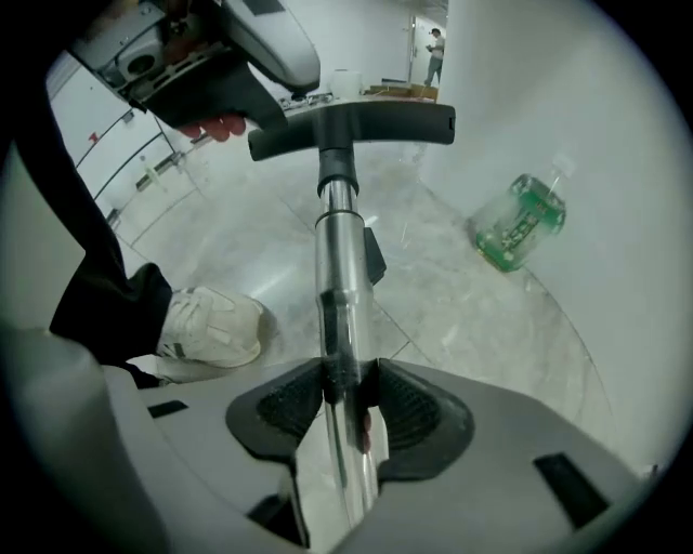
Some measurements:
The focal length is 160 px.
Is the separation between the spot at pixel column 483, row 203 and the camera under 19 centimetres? no
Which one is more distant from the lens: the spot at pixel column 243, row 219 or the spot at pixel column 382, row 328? spot at pixel column 243, row 219
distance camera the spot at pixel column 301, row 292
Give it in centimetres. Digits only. 25.7
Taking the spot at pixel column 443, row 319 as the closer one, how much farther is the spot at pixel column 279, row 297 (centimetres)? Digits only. 3.7
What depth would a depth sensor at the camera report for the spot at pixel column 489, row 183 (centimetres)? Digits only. 23.4
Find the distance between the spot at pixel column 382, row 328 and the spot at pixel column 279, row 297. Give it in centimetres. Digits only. 16.9
